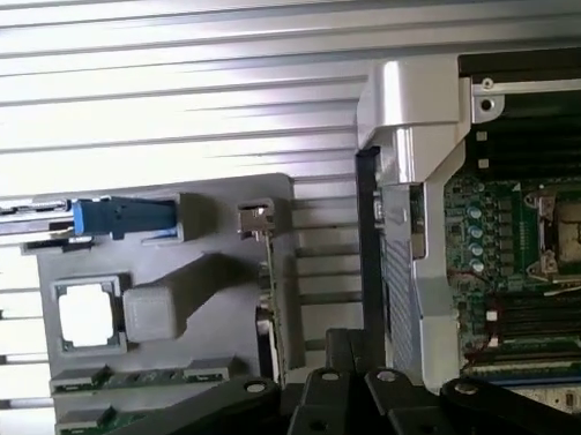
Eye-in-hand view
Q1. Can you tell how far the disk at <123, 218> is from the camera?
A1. 252 mm

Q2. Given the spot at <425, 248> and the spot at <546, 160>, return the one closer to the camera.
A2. the spot at <425, 248>

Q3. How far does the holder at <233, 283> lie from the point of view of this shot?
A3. 372 mm

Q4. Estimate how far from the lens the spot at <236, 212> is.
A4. 371 mm

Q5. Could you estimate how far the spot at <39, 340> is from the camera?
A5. 394 mm

